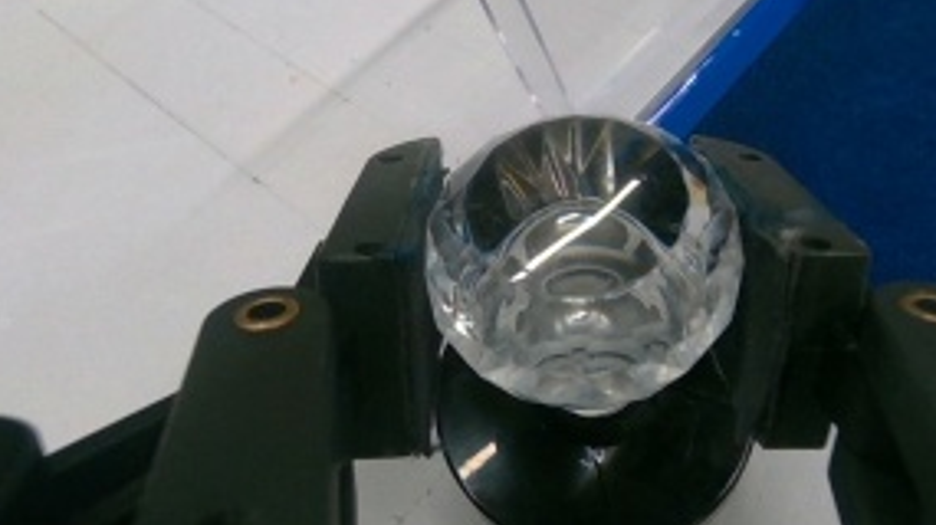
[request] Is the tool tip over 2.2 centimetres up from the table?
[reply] yes
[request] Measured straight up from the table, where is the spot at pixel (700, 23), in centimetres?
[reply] It's 0.0 centimetres up.
